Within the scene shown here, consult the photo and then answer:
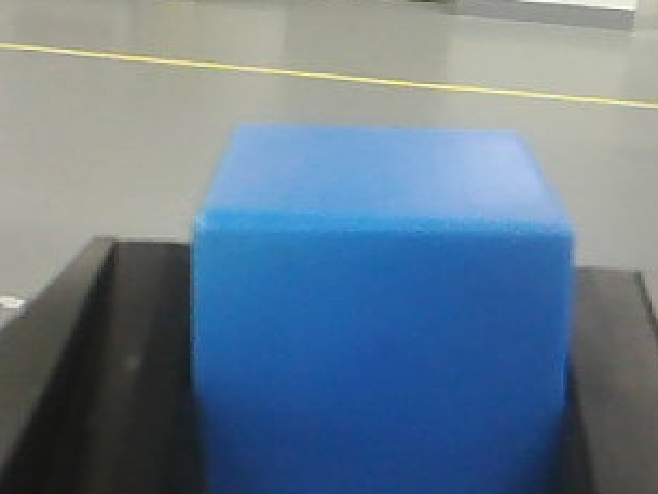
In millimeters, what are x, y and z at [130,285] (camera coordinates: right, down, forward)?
(-19, 4, 104)

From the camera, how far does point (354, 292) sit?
92 millimetres

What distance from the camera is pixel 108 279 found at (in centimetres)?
10.4

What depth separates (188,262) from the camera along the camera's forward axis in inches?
4.06

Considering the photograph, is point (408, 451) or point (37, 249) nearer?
point (408, 451)

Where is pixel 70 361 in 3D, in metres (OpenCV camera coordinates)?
(-0.021, 0.009, 0.093)

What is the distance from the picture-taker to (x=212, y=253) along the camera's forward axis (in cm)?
9.2

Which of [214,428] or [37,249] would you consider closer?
[214,428]

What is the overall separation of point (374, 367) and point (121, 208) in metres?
2.738

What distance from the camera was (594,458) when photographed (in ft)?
0.284

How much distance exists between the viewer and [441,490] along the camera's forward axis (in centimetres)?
10.0

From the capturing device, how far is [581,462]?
0.088m

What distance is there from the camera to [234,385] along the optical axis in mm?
97

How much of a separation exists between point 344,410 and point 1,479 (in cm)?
3.1

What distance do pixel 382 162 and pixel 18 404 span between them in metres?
0.038

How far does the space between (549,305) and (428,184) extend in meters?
0.015
